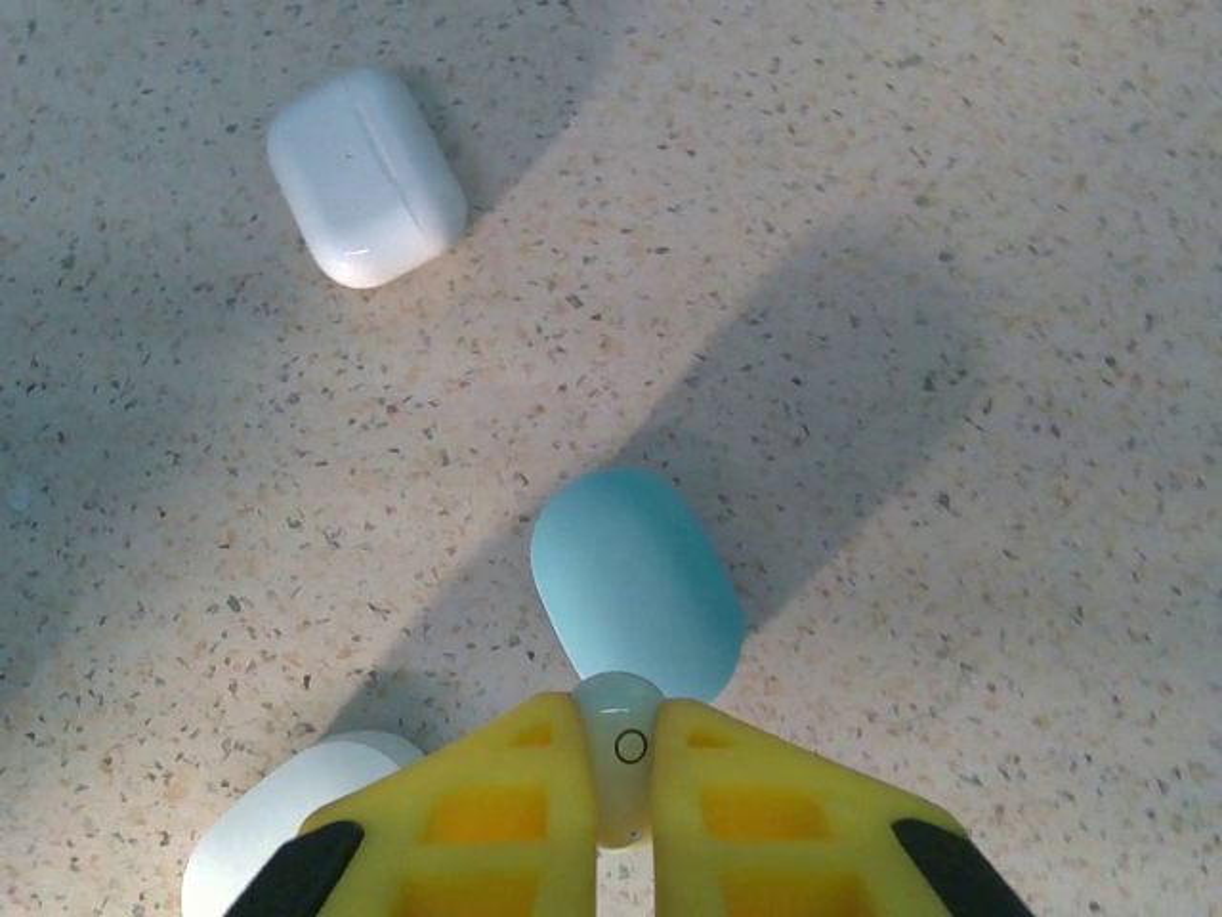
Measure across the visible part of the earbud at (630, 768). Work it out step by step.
True size ≈ 1.9 cm
Edges: (614, 673), (643, 840)
Size in the image = √((643 − 614)² + (840 − 673)²) = 169 px
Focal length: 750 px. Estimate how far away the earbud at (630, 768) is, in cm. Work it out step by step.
Depth = focal length × true size ÷ size in the image = 750 × 1.9 ÷ 169 = 8.4 cm
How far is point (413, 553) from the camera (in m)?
0.20
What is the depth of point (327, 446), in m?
0.21
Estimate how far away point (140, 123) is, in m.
0.23
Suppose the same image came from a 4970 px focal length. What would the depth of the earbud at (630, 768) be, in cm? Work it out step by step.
Depth = focal length × true size ÷ size in the image = 4970 × 1.9 ÷ 169 = 55.9 cm
